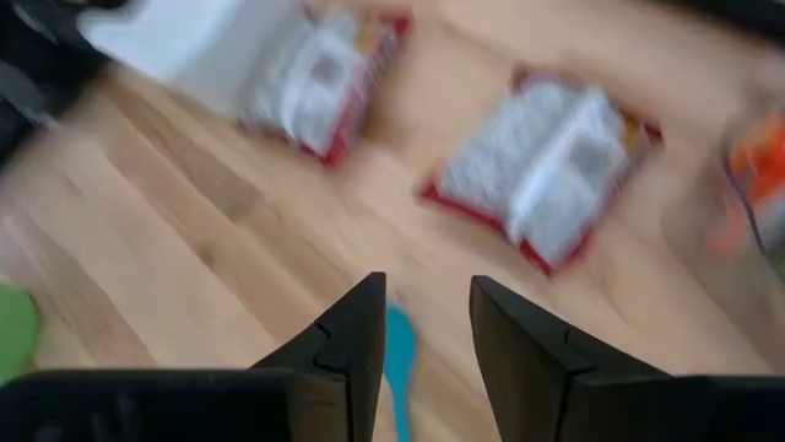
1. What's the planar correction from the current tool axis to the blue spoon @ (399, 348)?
left by 0.6 centimeters and down by 13.0 centimeters
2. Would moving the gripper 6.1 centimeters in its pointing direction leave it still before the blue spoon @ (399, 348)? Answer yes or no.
yes
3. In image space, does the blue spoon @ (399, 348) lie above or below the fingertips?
below
